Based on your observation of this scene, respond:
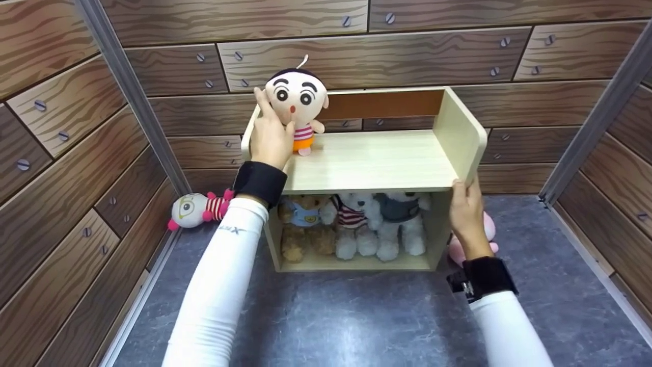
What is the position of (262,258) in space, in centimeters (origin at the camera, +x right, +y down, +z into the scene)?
(-14.8, 22.5, 77.0)

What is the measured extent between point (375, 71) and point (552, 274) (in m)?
0.656

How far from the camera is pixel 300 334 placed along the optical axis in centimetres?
60.6

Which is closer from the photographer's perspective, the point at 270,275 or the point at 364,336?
the point at 364,336

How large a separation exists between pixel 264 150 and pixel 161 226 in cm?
62.1

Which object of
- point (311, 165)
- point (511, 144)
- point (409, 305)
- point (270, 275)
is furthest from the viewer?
point (511, 144)

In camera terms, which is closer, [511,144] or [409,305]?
[409,305]

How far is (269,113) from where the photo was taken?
1.526ft

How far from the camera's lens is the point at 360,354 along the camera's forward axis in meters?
0.572

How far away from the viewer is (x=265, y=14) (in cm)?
60.5

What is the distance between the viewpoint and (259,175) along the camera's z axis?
1.291ft

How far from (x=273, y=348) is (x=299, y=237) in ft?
0.842

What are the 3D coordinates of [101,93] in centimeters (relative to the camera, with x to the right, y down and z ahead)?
(-50.1, -19.7, 64.9)

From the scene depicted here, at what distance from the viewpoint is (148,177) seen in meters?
0.807

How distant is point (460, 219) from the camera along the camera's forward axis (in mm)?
480

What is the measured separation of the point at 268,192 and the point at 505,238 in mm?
703

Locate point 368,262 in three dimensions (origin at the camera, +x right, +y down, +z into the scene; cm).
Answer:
(13.6, 22.0, 71.6)

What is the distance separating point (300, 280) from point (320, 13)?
62.7 centimetres

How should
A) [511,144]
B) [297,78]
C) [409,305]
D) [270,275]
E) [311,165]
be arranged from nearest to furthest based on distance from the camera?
[297,78]
[311,165]
[409,305]
[270,275]
[511,144]

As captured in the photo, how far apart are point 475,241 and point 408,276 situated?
276mm

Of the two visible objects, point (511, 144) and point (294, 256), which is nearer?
point (294, 256)

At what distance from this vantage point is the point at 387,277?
697 mm

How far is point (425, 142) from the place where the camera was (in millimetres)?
626
